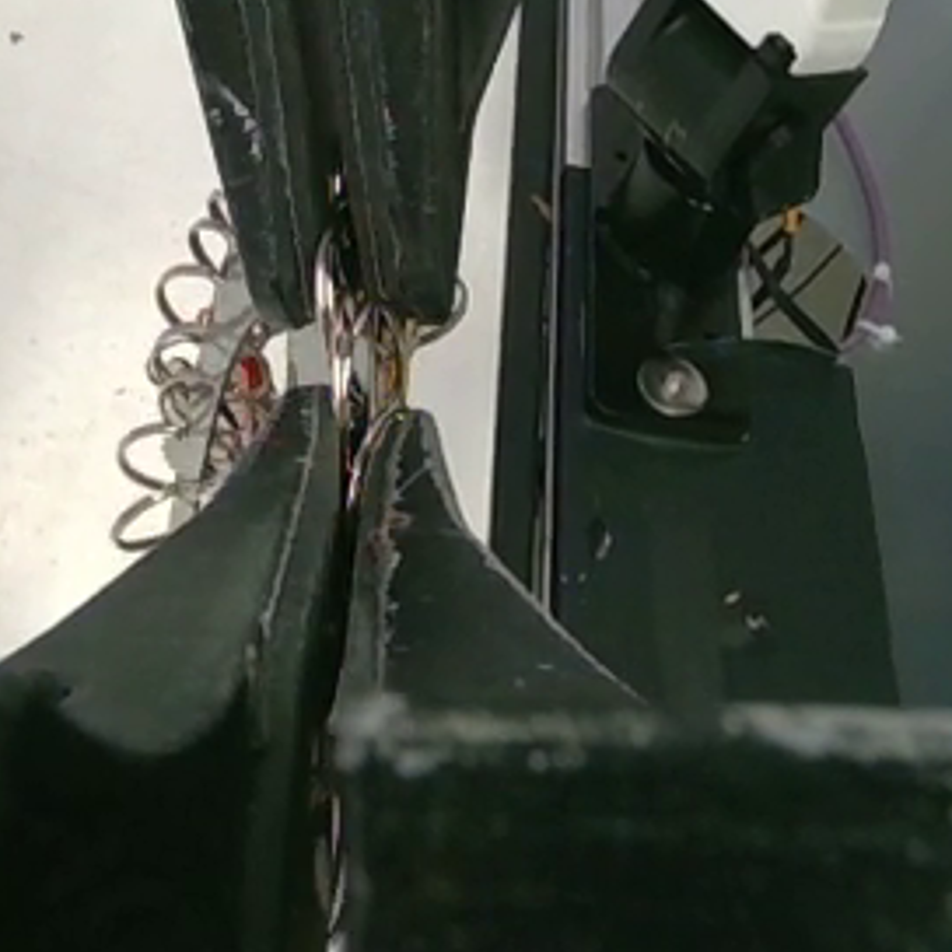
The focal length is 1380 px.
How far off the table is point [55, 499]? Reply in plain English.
Measured up from the table, point [55, 499] is at 0 mm.

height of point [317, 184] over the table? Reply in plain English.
Measured up from the table, point [317, 184] is at 347 mm.

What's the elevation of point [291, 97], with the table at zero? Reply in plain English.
Relative to the table, the height of point [291, 97] is 355 mm.

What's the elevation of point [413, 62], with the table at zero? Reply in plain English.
Point [413, 62] is 362 mm above the table.

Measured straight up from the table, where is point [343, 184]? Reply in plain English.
Measured up from the table, point [343, 184] is at 346 mm.

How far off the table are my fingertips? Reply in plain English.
The fingertips are 328 mm off the table.

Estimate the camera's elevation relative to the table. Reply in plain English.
The camera is 454 mm above the table.

